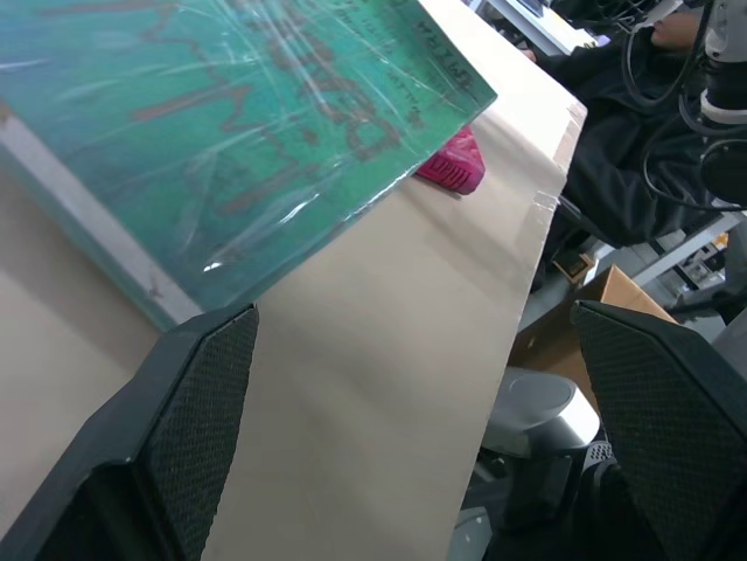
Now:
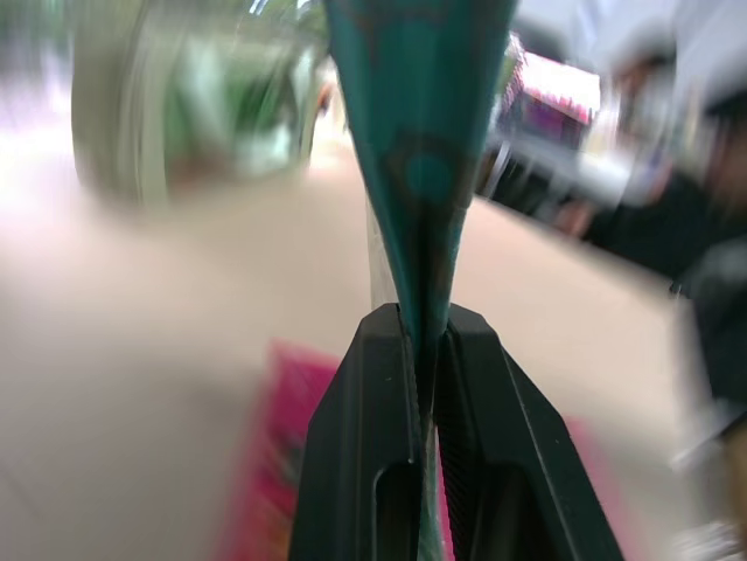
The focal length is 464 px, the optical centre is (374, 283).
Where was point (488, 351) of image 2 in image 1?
on the gripper
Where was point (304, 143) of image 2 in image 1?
out of view
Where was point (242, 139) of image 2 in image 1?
out of view
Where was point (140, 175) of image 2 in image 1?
out of view
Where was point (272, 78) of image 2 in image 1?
out of view
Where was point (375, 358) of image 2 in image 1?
on the gripper
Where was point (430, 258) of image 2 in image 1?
moved
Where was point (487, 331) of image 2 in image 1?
on the gripper
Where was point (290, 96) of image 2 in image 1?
out of view
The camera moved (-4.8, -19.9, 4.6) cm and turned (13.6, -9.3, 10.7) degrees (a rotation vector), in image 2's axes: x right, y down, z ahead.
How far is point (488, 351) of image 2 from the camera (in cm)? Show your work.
In image 1: it moves with the camera, so can't triangulate
Depth by eye ≈ 7.0 cm
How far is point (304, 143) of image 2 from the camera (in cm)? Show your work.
In image 1: out of view, so can't triangulate
Depth by eye ≈ 54.3 cm
